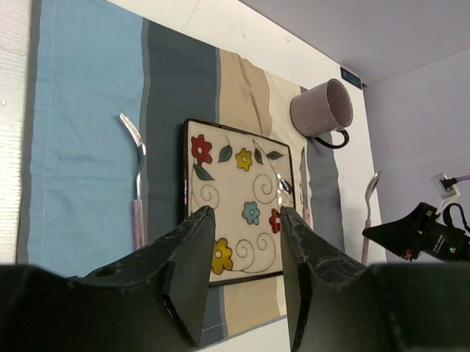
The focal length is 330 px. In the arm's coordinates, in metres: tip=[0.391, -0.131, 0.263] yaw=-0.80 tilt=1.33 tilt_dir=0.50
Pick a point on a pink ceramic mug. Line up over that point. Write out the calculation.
Pink ceramic mug: at (323, 110)
Going straight down, the gripper lands at: (68, 249)
Offset right in the image ~ 0.331 m
Offset up in the image ~ 0.254 m
Image right, in the arm's axes = (cos(yaw), sin(yaw)) = (cos(-0.80), sin(-0.80)) = (0.697, -0.717)
Image up, in the arm's axes = (-sin(yaw), cos(yaw)) = (0.717, 0.697)
Move = offset right * image right + offset up * image up = 0.331 * (0.697, -0.717) + 0.254 * (0.717, 0.697) = (0.413, -0.060) m
New position = tip + move = (0.391, -0.131) + (0.413, -0.060) = (0.804, -0.191) m
Length of the move = sqrt(0.413**2 + (-0.060)**2) = 0.417 m
Lined up to begin with (within 0.02 m)? 0.417 >= 0.02, so no
